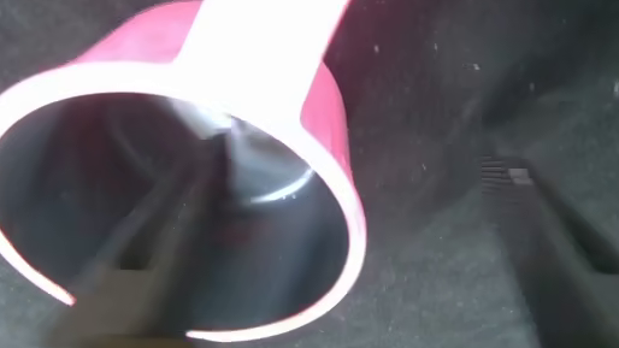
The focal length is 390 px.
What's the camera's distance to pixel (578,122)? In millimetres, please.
around 125 mm
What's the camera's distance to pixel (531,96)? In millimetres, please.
around 120 mm
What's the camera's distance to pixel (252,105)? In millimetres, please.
around 68 mm
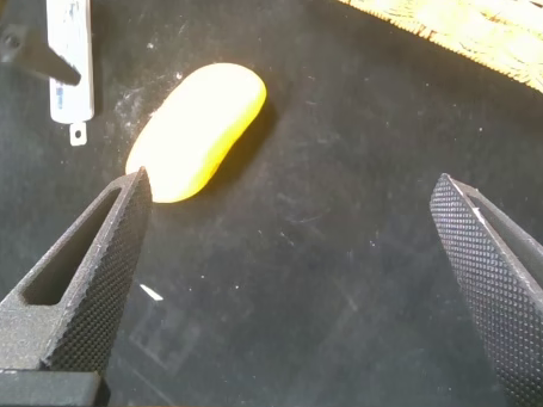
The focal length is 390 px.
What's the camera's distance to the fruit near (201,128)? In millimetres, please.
around 270 mm
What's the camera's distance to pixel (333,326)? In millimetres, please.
around 280 mm
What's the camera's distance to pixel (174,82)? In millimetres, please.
around 317 mm
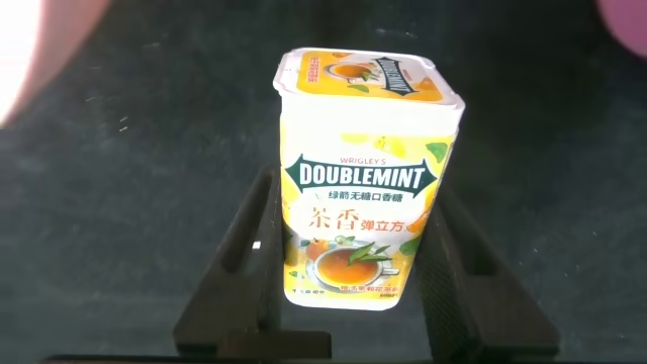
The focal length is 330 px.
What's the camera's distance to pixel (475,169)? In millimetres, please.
around 136 mm
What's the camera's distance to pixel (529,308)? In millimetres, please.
around 78 mm
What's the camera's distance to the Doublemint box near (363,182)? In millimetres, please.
around 96 mm
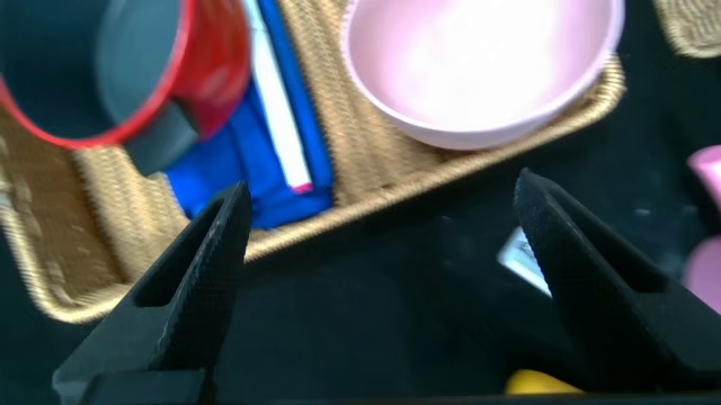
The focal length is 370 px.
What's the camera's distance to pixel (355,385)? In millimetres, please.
around 293 mm
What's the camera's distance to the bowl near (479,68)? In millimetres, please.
around 271 mm
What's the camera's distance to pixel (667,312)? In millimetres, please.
around 70 mm
